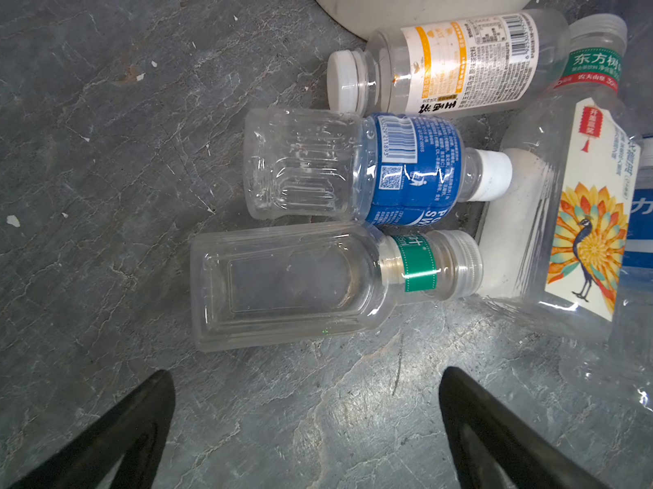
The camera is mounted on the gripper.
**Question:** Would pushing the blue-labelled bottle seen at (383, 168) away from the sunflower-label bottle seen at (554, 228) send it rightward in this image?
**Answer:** no

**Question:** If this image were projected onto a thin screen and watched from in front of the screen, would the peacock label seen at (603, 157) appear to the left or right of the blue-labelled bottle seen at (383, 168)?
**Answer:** right

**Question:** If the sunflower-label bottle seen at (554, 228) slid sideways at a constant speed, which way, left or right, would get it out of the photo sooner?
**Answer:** right

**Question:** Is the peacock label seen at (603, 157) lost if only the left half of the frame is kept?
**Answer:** yes

